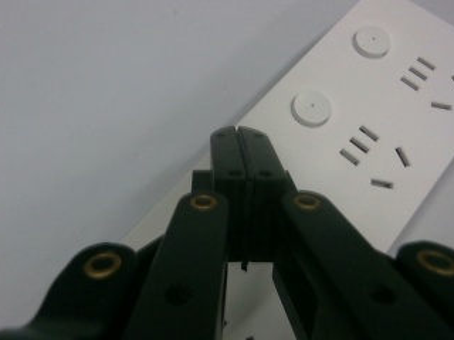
Operator: Estimate the camera-relative 3D coordinates of the round button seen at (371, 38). Units: centimeters. Axes: x right, y up, z backward.
Robot: 6.4, 5.4, -12.6
Operator: Give the power strip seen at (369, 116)'s coordinates in the camera frame, in centimeters, with axes x right, y up, z backward.
Robot: 5.9, 2.0, -11.7
